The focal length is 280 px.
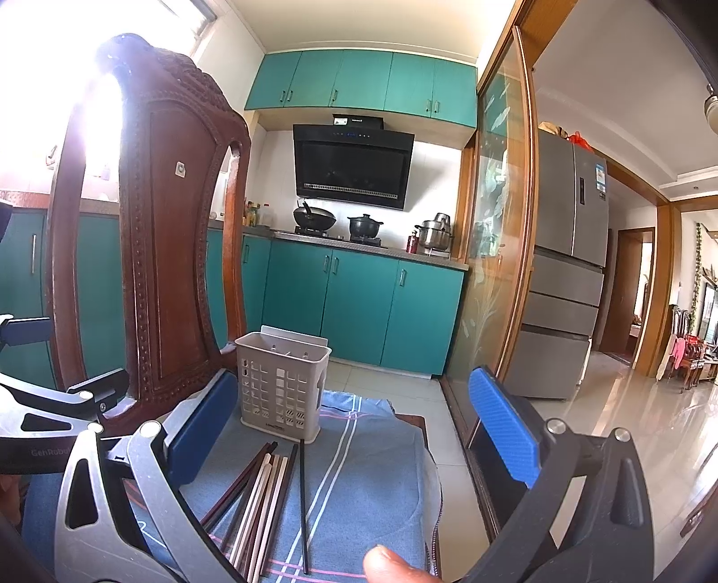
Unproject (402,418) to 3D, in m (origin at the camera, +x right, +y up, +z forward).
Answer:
(0.094, -0.255, 0.509)

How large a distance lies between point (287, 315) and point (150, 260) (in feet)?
5.012

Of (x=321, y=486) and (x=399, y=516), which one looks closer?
(x=399, y=516)

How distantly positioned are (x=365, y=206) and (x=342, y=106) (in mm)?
825

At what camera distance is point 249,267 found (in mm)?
1510

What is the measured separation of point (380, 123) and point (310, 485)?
2.134 metres

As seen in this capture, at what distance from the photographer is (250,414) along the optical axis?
40.5 centimetres

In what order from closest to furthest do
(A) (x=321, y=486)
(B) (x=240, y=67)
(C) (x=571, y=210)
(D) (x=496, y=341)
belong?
1. (A) (x=321, y=486)
2. (D) (x=496, y=341)
3. (C) (x=571, y=210)
4. (B) (x=240, y=67)

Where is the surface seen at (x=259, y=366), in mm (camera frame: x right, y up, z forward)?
(-144, -112, 386)

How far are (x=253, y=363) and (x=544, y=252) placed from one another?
169.1cm

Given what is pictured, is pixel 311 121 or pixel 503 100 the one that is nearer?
pixel 503 100

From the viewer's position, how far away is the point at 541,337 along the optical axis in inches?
56.38

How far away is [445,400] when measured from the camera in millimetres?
1459

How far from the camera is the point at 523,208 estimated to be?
0.901 meters

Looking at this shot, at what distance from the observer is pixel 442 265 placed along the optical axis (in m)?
1.642

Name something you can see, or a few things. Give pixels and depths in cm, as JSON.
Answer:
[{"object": "grey slotted utensil holder", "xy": [281, 388], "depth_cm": 38.5}, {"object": "fridge", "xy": [570, 287], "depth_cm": 138.0}, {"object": "blue cloth", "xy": [359, 485], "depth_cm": 30.9}]

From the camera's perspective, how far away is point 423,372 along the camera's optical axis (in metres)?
1.725

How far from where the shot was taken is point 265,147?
217.4cm
